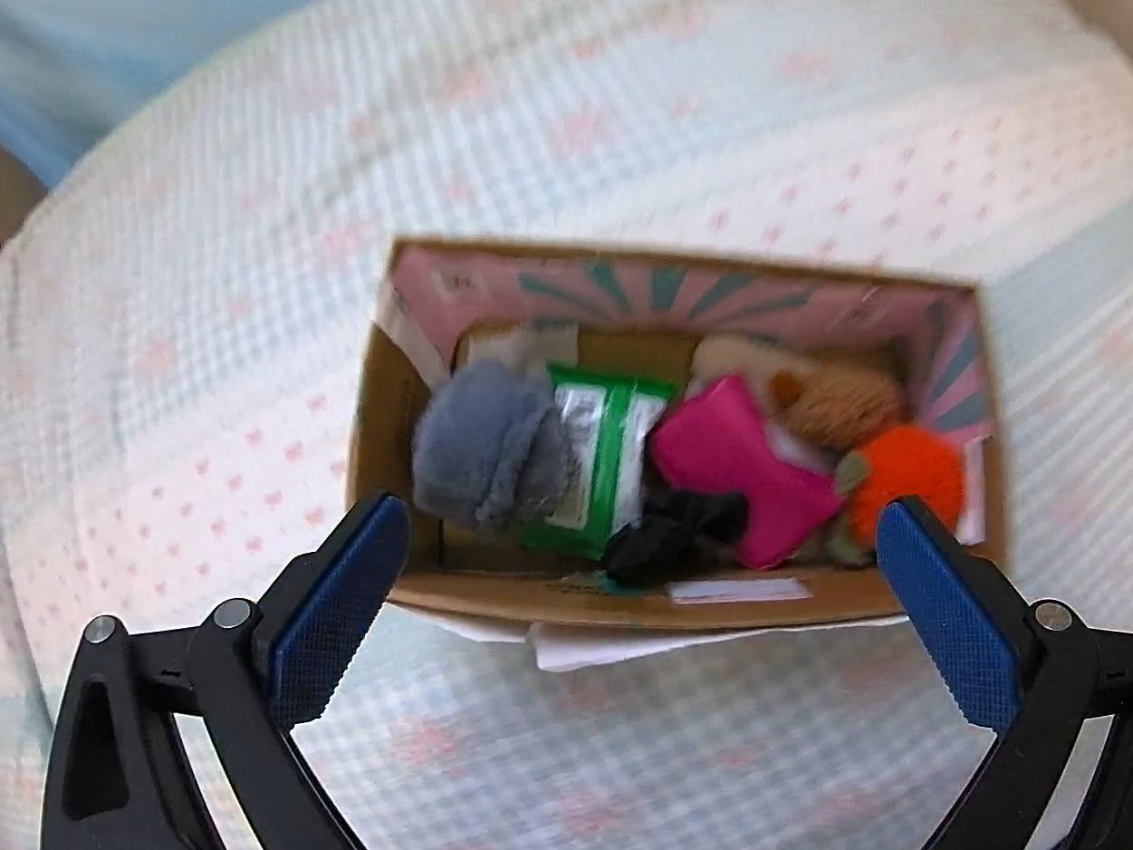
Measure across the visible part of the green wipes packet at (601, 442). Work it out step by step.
Physical size ≈ 10.1 cm
Endpoints: (584, 556), (612, 375)
Size in pixels = sqrt((612 - 584)^2 + (556 - 375)^2) = 183 px
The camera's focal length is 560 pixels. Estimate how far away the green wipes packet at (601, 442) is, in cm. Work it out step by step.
Distance = focal length * physical size / size in pixels = 560 * 10.1 / 183 = 30.9 cm
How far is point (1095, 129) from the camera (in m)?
0.428
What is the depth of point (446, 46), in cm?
40.7
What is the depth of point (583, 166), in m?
0.391
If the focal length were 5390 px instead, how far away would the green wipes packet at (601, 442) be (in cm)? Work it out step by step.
Distance = focal length * physical size / size in pixels = 5390 * 10.1 / 183 = 297.5 cm
